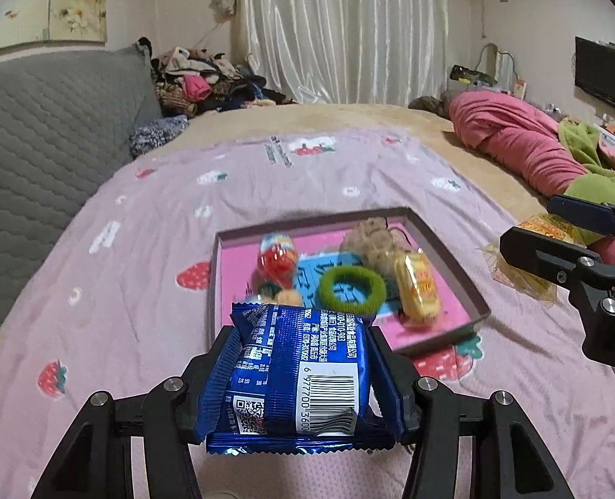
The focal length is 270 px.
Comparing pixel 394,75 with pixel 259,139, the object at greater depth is pixel 394,75.
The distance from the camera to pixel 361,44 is 77.7 in.
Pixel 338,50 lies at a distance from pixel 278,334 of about 104.3 in.
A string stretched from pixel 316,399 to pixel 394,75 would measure 117.2 in.
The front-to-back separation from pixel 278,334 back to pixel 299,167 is 18.9 in.
